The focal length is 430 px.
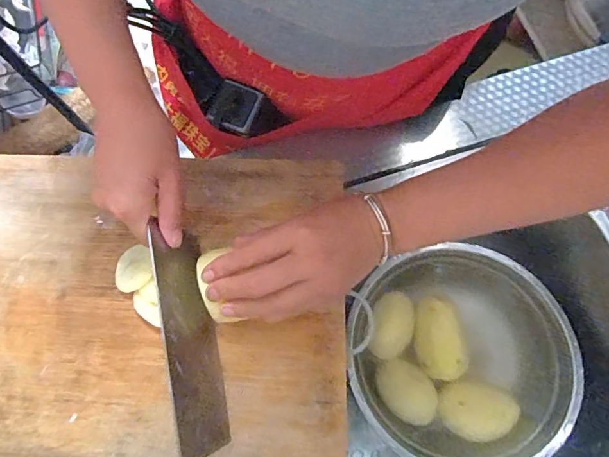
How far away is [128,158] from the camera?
1.025 feet

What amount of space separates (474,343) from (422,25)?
1.565ft

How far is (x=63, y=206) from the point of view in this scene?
40.8 centimetres

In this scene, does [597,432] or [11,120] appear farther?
[11,120]

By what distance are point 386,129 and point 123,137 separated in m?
0.274

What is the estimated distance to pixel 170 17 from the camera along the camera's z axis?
0.401 meters

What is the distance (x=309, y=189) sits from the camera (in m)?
0.422

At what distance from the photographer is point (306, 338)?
388 millimetres

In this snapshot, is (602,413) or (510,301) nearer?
(602,413)

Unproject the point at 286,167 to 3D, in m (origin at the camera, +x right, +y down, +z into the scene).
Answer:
(-0.020, -0.062, 0.425)

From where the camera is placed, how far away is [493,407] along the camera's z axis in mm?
544

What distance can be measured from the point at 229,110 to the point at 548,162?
0.279 meters

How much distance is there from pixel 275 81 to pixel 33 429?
1.253 ft

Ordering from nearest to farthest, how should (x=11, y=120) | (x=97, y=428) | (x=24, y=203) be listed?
(x=97, y=428) → (x=24, y=203) → (x=11, y=120)

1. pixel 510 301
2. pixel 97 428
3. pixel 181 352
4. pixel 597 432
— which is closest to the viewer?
pixel 181 352

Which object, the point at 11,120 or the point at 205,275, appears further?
the point at 11,120

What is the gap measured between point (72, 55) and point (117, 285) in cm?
20.5

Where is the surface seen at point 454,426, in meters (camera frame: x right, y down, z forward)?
(0.170, 0.228, 0.538)

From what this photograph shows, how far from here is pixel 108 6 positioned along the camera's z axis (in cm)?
29.3

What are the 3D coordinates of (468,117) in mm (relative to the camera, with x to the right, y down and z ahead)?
(175, -122, 482)

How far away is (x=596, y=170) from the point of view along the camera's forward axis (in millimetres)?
278

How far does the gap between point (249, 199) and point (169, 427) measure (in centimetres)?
21.3

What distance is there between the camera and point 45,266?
0.396 meters
